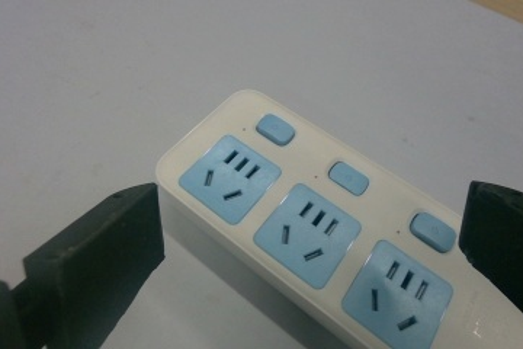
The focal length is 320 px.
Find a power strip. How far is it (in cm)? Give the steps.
Position in the image: (340, 233)
Endpoints: (304, 308), (402, 182)
Span in pixels = √((402 − 304)² + (308 − 182)²) = 160 px
True span ≈ 7.1 cm
Distance from the camera = focal length × true span / span in pixels = 320 × 7.1 / 160 = 14.2 cm
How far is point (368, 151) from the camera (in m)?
0.187
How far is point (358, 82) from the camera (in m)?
0.214
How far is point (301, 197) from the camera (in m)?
0.137
